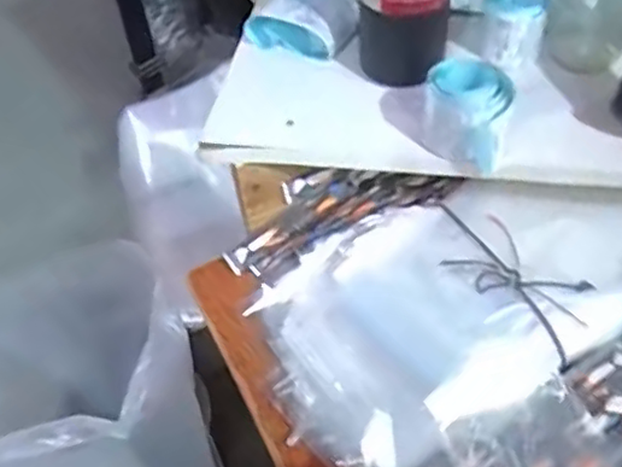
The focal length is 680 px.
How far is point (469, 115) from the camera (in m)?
0.541
